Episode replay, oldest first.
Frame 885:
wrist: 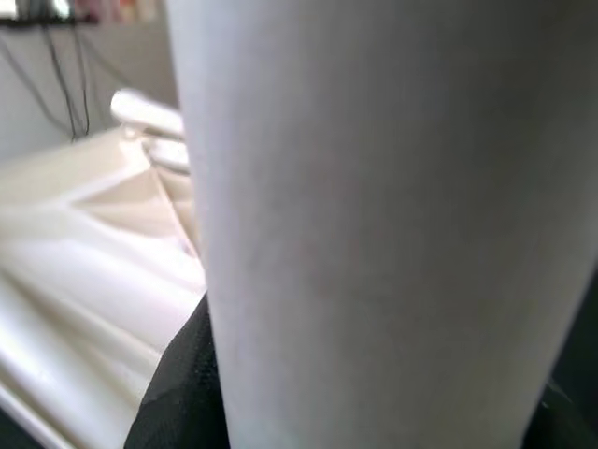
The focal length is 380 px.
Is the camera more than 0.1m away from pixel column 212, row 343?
No.
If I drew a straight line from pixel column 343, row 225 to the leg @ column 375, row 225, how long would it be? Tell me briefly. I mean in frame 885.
Straight-line distance, pixel column 343, row 225 to the leg @ column 375, row 225: 0.004m.
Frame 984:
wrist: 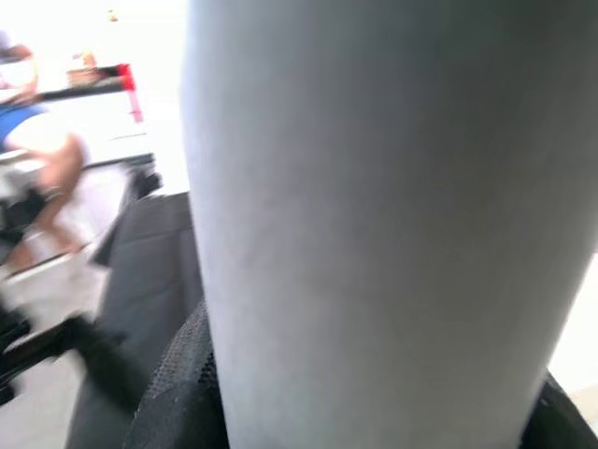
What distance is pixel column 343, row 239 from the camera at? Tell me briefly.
Pixel column 343, row 239 sits 0.051m from the camera.
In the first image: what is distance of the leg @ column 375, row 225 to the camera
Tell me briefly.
The leg @ column 375, row 225 sits 0.051m from the camera.
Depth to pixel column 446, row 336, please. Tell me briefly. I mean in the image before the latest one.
The camera sees pixel column 446, row 336 at a depth of 0.055m.
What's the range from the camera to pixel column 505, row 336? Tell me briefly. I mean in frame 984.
Pixel column 505, row 336 sits 0.055m from the camera.
